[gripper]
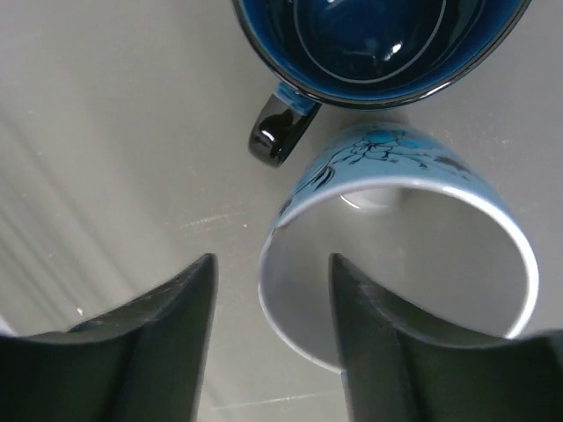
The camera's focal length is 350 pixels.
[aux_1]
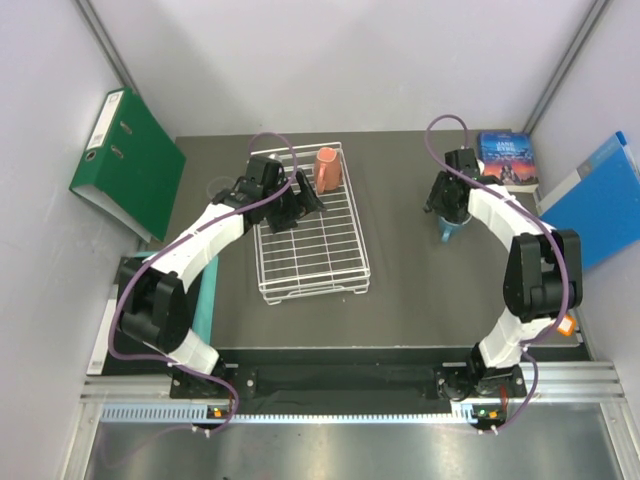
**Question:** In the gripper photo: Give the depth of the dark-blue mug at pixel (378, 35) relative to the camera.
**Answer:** 17.1 cm

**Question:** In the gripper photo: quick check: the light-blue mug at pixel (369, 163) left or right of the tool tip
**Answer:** right

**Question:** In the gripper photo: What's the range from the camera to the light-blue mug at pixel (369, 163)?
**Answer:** 10.9 cm

